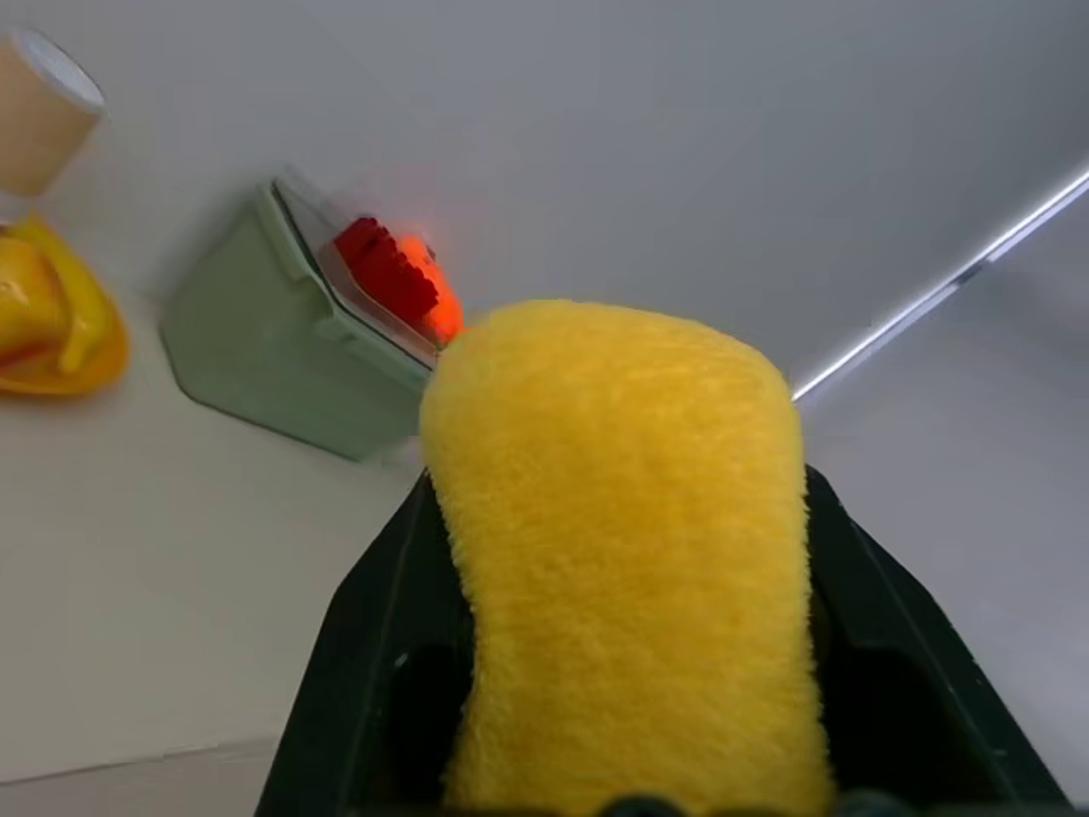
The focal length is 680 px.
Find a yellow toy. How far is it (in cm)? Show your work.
Location: (615, 450)
Edges: (460, 571), (805, 549)
Apparent span = sqrt((805 - 460)^2 + (571 - 549)^2) = 346 px
Actual span ≈ 3.4 cm
Depth = focal length * actual span / apparent span = 680 * 3.4 / 346 = 6.7 cm
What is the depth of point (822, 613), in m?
0.06
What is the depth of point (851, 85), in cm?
80.9
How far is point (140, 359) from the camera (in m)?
0.50
